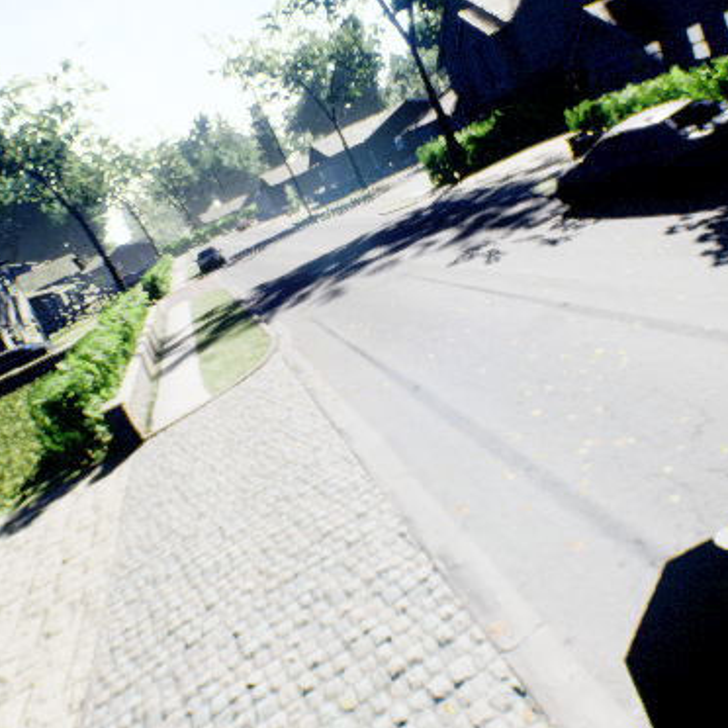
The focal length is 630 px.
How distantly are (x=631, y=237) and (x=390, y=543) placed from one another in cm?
792

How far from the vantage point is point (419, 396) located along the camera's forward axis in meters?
8.88

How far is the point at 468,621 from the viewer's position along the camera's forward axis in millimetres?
4849

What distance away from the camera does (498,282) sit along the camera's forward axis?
40.0ft

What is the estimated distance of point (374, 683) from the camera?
15.5 ft

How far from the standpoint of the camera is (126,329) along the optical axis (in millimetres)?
22807

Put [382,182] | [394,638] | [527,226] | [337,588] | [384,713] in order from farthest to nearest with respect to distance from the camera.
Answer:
1. [382,182]
2. [527,226]
3. [337,588]
4. [394,638]
5. [384,713]

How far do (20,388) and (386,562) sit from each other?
1134 inches

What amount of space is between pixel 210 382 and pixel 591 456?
33.9 feet

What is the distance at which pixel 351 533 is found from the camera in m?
6.53

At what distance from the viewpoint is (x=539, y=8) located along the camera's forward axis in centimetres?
3585

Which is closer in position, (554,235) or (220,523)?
(220,523)

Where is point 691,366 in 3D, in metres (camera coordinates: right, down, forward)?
(3.40, 0.00, 6.48)

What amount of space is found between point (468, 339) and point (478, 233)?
8178mm

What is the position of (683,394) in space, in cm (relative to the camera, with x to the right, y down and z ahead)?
(311, 26, 612)

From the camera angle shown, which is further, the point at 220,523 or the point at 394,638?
the point at 220,523

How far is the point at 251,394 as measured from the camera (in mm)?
12461

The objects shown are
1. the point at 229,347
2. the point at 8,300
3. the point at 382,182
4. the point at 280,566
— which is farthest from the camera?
the point at 382,182

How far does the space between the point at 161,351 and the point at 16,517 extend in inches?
406

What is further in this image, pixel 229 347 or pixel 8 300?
pixel 8 300

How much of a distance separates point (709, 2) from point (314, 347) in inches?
926

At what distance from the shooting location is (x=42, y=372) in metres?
30.5

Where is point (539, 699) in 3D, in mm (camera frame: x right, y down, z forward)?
(1055, 1967, 4059)
